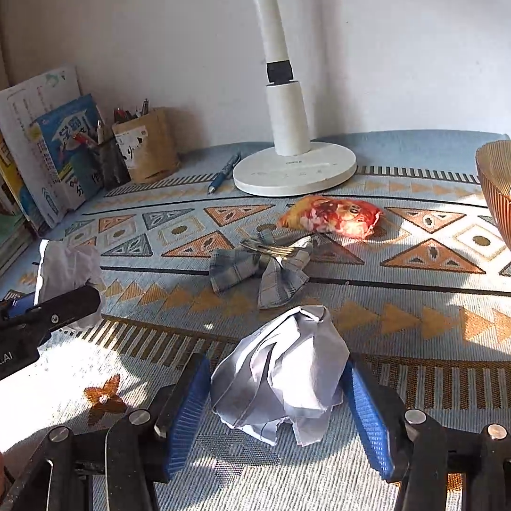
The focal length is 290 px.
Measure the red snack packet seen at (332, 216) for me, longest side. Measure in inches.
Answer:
3.2
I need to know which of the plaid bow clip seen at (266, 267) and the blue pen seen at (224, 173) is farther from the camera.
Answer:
blue pen
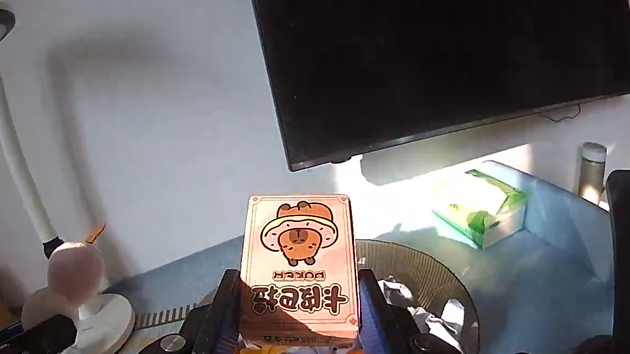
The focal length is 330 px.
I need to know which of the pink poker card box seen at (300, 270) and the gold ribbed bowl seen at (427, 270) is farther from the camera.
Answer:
gold ribbed bowl
